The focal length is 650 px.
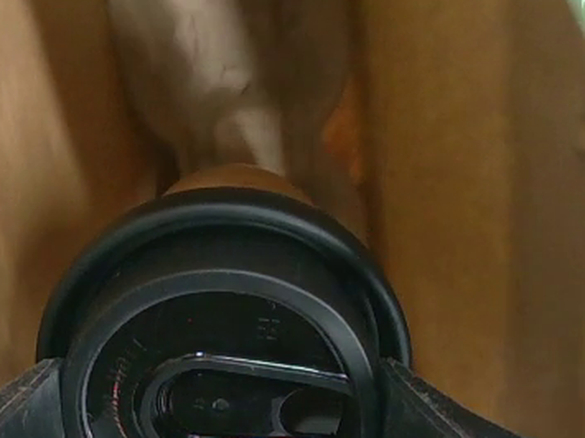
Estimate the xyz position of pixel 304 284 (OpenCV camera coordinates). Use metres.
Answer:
(0.002, 0.013, 0.127)

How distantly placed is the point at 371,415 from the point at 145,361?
0.048m

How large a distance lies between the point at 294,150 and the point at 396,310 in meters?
0.145

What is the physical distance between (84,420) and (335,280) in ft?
0.202

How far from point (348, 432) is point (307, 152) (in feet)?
0.530

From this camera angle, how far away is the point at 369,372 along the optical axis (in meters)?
0.130

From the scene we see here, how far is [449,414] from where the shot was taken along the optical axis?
0.107 meters

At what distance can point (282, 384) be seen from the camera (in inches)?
5.30

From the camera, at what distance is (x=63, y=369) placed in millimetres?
129

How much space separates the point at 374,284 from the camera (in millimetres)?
141

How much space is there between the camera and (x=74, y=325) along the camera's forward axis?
0.446 feet

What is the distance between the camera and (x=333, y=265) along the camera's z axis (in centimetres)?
14.1

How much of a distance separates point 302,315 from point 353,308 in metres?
0.012

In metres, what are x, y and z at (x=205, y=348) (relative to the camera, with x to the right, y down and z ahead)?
(-0.018, 0.027, 0.131)

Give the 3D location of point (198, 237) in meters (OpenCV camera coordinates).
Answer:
(-0.019, 0.004, 0.133)

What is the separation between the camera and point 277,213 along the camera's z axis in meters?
0.136

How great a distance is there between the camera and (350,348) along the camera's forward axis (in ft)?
0.420
